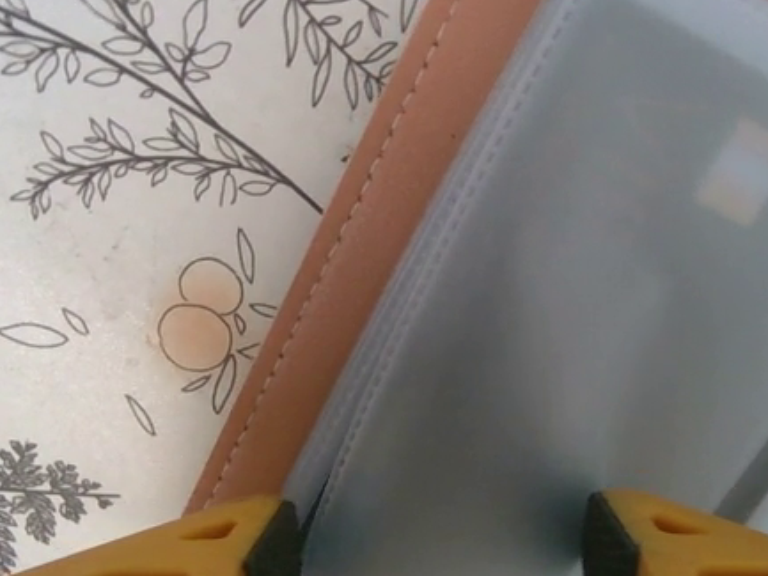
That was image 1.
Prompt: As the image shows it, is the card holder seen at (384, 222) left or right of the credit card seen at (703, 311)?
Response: left

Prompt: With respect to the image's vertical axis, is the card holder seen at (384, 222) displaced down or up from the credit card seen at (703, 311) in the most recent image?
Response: up

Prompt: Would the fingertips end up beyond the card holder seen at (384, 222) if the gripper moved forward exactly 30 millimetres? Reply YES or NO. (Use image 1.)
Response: YES.

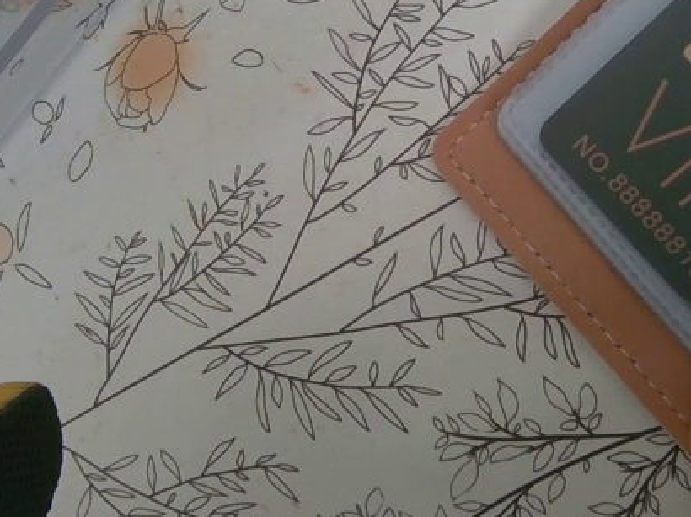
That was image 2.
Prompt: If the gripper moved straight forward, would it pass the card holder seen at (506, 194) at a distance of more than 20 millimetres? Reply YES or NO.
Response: YES.

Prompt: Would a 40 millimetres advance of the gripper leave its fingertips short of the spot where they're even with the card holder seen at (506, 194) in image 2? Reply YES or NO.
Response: NO.

